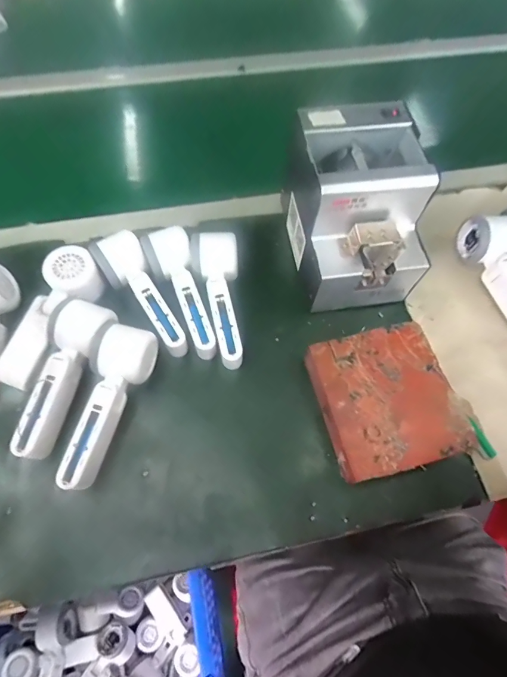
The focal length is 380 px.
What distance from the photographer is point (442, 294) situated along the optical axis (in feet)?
1.587

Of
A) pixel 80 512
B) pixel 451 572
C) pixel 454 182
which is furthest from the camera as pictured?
pixel 454 182

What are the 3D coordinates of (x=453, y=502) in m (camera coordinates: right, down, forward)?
(0.202, 0.166, 0.382)

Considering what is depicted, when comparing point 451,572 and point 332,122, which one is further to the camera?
point 451,572

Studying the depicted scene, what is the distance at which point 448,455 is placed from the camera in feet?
1.175

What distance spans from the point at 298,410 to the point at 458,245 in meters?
0.322

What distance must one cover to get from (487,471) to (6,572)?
0.471m

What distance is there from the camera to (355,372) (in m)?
0.393

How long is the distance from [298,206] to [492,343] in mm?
283

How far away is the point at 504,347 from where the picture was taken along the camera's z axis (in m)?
0.449

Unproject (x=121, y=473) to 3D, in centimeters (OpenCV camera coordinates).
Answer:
(-13.3, 13.5, 37.9)

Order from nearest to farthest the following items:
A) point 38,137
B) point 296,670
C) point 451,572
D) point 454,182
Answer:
point 296,670
point 451,572
point 454,182
point 38,137

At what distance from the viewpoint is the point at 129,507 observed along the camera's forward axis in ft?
1.199

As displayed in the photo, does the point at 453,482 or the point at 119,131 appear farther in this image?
the point at 119,131

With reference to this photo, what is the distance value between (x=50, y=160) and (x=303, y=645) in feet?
2.958

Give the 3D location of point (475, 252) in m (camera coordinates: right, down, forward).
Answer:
(0.284, -0.109, 0.483)

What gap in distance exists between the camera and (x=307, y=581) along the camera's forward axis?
470 millimetres

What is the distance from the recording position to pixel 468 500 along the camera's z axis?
38.4cm

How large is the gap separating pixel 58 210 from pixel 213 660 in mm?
881

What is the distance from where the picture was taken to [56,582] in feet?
1.106

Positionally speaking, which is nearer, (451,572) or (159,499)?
(159,499)

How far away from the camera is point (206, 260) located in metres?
0.441

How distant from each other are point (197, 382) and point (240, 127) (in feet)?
1.819
